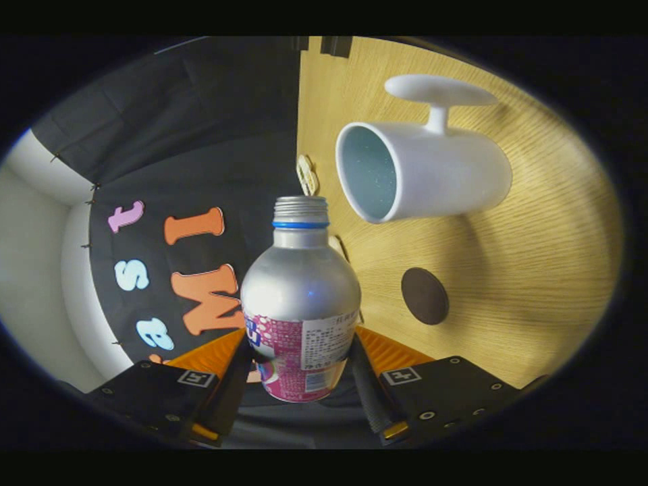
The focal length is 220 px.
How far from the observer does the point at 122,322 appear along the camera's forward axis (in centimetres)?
55.9

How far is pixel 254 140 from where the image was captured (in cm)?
69.2

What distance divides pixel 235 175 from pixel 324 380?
744 millimetres

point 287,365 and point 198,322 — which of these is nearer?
point 287,365

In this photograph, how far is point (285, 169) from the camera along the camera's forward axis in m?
0.720

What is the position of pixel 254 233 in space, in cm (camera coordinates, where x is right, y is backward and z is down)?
(-22.6, -69.5, -3.8)

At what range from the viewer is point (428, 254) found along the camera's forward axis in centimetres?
19.2

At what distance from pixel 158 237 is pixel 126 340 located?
0.560 metres

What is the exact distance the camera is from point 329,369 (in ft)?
0.345

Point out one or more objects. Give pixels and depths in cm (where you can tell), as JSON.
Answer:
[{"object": "white cup", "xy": [430, 176]}, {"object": "wooden table", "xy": [530, 271]}, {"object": "white wall panel", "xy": [38, 271]}, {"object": "silver bottle", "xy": [299, 297], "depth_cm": 9.0}, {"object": "dark round coaster", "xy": [424, 295]}]

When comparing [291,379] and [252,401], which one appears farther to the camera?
[252,401]

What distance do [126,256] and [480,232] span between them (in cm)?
96.4

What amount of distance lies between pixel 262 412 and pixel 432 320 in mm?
907

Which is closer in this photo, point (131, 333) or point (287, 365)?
point (287, 365)

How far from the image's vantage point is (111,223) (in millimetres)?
566

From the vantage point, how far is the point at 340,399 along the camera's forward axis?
699 millimetres

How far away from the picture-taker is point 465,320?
0.482ft

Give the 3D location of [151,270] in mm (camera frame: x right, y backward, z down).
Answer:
(-610, -609, 108)
